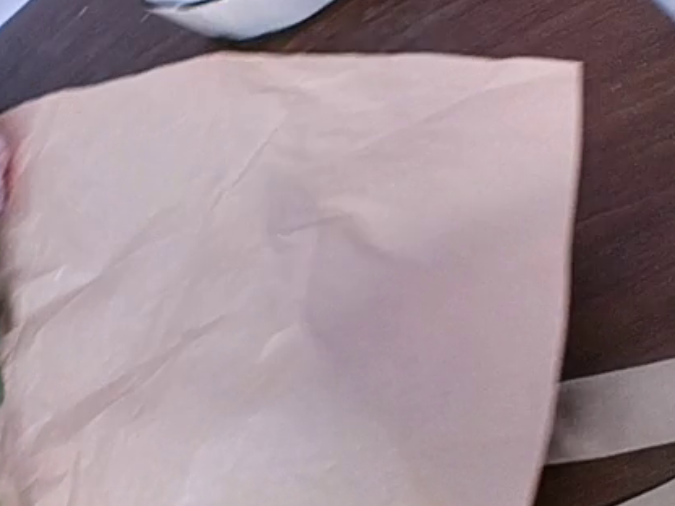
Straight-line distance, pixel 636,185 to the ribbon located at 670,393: 70 millimeters.
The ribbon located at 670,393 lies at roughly 146 millimeters from the camera.
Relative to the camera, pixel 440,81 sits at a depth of 214 millimeters.
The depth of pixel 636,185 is 172 millimeters.
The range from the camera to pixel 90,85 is 308 millimeters.
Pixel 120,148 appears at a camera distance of 272 millimeters.
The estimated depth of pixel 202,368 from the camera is 199 millimeters.
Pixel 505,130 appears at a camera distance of 197 millimeters.
